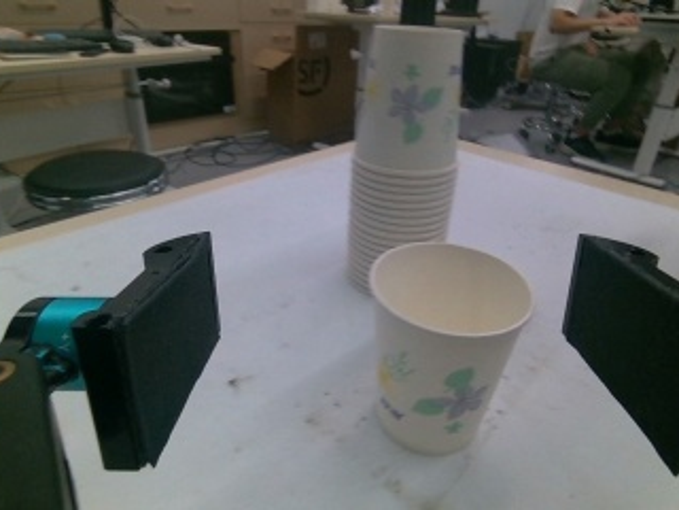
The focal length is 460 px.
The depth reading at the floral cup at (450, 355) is 18 cm.
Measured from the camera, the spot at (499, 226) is 44 cm away.
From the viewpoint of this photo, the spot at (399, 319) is 18 cm away.
